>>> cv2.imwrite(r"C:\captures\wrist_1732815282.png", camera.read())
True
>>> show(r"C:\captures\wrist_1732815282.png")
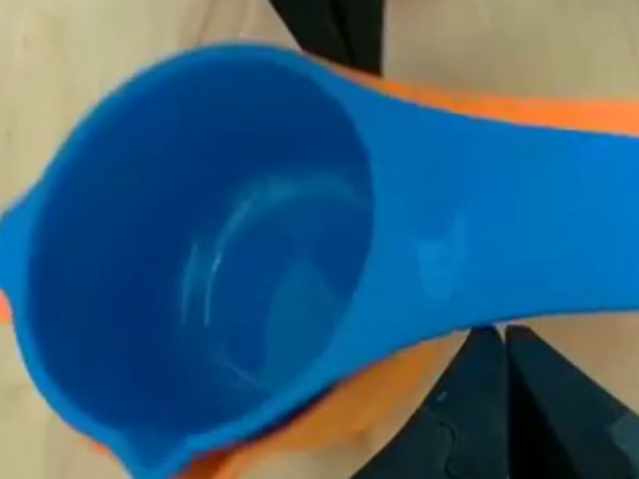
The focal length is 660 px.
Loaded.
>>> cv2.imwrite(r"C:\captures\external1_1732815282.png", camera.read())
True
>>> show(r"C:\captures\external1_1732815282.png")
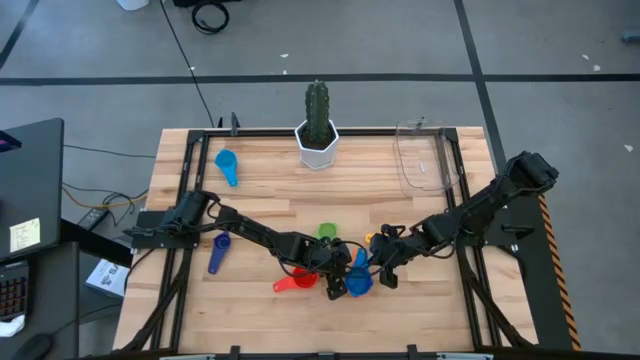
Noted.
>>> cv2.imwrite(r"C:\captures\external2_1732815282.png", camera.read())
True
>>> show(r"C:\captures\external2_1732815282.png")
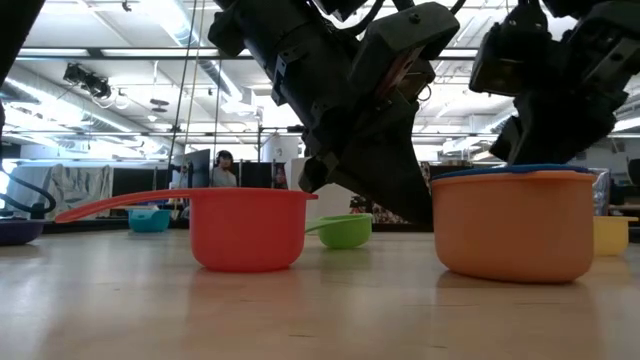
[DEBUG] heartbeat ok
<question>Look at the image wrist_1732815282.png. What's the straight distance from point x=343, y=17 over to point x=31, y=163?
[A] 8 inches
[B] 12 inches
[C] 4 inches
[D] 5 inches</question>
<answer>D</answer>
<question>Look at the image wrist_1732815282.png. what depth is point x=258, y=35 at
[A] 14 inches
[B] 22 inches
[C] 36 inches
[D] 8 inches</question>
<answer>D</answer>
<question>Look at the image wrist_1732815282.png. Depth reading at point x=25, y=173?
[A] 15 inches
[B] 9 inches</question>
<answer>B</answer>
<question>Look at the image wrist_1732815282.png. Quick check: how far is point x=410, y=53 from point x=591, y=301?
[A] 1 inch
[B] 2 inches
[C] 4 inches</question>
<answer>C</answer>
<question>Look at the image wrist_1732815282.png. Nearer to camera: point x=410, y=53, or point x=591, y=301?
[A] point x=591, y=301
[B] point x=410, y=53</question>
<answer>A</answer>
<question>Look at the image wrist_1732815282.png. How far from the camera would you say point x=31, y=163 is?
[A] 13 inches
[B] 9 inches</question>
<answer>B</answer>
